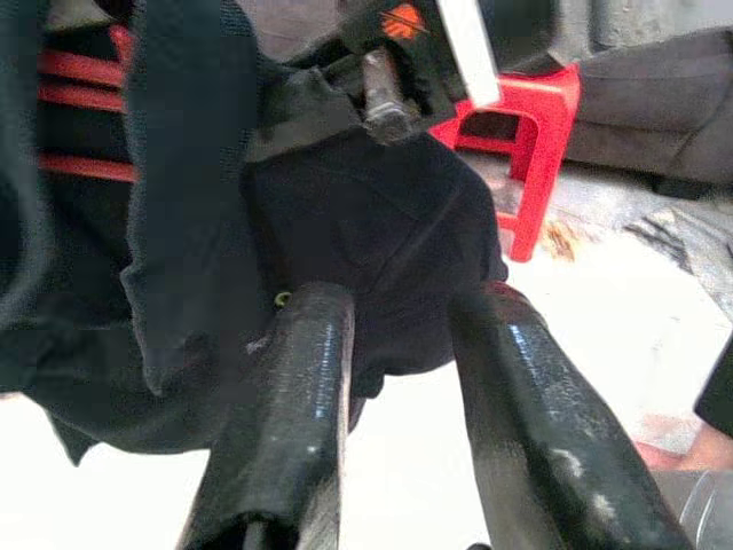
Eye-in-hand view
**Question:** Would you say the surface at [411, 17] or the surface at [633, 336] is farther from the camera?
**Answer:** surface at [633, 336]

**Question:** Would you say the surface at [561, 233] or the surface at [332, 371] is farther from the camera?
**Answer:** surface at [561, 233]

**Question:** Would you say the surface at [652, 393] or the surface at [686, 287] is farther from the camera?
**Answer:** surface at [686, 287]

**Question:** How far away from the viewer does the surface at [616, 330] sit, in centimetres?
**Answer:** 99.5

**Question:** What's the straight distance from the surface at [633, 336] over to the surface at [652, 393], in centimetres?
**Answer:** 12.8

